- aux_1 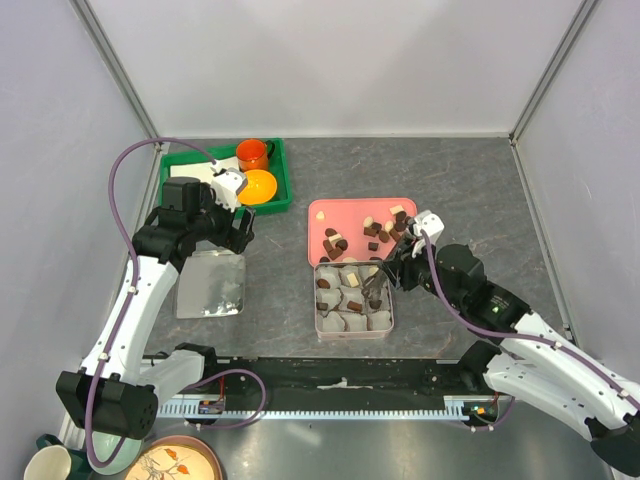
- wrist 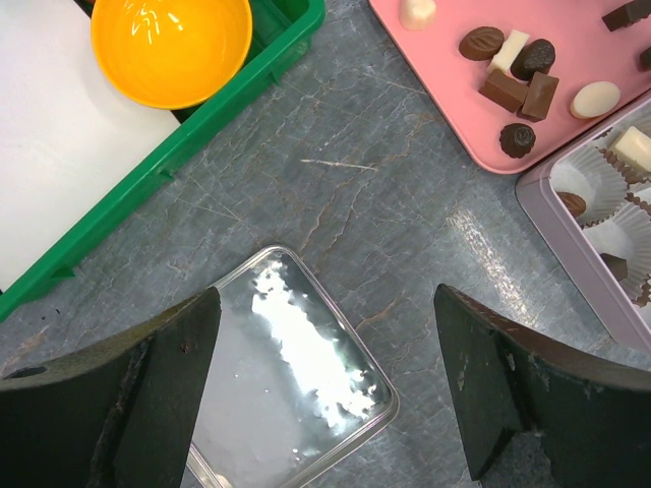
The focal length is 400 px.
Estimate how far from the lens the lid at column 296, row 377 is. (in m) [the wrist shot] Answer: 0.350m
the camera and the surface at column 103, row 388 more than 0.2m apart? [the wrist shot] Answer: nope
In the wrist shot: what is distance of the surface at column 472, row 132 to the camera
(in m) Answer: 0.344m
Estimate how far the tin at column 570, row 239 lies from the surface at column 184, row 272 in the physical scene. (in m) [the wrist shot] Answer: 0.321m
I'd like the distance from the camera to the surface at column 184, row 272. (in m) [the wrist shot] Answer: 0.357m
